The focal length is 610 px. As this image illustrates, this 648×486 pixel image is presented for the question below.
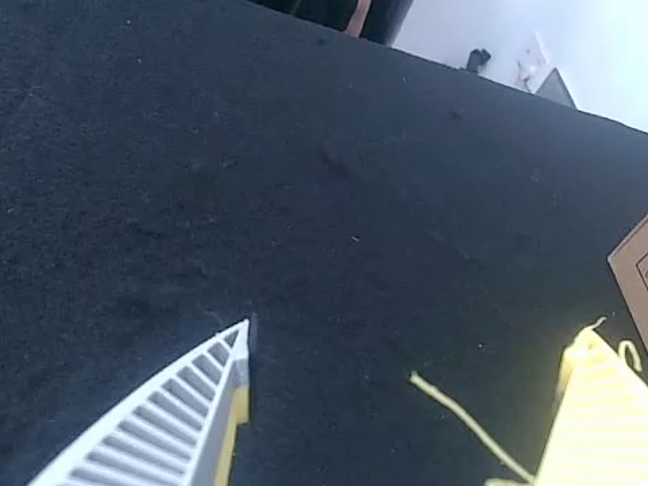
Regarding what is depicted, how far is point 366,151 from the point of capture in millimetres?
353

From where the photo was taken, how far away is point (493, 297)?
1.011ft

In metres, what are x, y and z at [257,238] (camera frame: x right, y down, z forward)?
(-0.031, -0.002, 0.283)

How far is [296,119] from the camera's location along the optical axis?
353 mm

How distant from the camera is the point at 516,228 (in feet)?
1.153

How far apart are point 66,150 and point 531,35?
137.9 centimetres

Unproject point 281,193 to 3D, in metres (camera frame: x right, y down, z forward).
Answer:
(-0.021, -0.025, 0.308)

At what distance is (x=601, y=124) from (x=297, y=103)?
9.94 inches

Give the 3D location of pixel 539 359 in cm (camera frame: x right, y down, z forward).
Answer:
(10.1, 5.4, 29.0)

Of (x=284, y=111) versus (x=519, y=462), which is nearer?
(x=519, y=462)

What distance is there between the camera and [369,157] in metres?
0.351

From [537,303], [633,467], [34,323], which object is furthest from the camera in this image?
[537,303]

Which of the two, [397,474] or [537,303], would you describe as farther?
[537,303]

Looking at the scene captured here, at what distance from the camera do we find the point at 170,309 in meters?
0.243

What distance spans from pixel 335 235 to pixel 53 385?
0.471 feet

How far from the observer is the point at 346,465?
22.4cm

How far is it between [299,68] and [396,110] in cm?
6.8

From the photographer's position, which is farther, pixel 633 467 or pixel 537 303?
pixel 537 303

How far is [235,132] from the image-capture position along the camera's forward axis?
32.7cm

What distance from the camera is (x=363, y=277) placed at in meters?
0.288

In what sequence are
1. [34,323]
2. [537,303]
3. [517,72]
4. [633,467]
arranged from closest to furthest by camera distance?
[633,467] < [34,323] < [537,303] < [517,72]

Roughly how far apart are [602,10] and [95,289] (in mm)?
1252

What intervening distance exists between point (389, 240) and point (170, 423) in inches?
8.77
